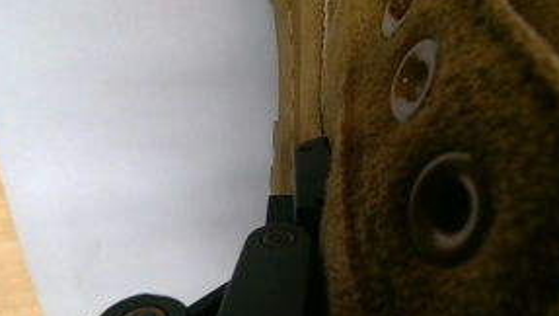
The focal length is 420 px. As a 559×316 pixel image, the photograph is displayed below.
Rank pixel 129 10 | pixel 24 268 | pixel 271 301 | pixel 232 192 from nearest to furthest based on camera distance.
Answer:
pixel 271 301
pixel 129 10
pixel 232 192
pixel 24 268

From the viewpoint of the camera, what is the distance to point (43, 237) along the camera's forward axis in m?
0.199

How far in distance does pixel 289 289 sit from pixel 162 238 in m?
0.140

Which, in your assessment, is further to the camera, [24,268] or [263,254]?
[24,268]

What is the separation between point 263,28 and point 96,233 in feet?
0.393

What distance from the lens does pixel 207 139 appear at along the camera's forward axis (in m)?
0.190

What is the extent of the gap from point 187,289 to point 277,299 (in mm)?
149

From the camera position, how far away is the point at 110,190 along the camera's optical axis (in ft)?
0.638

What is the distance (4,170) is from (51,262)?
0.153 ft

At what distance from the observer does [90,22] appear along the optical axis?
17.6 centimetres

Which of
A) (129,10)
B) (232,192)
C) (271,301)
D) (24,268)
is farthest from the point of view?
(24,268)

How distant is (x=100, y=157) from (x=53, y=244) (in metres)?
0.049

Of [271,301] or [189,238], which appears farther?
[189,238]

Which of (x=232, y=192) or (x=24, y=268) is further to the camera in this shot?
(x=24, y=268)

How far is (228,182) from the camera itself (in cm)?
19.5

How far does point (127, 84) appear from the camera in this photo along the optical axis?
0.599ft

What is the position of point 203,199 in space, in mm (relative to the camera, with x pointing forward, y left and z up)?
(197, 35, -19)

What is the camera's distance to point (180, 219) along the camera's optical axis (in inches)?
7.81

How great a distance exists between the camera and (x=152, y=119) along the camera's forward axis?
187mm

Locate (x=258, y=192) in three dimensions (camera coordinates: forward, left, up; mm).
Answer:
(196, 10, -16)

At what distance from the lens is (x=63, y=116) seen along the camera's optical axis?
0.607 ft

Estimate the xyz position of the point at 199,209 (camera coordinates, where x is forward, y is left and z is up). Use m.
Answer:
(0.198, 0.036, -0.024)

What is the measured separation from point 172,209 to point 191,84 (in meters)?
0.058
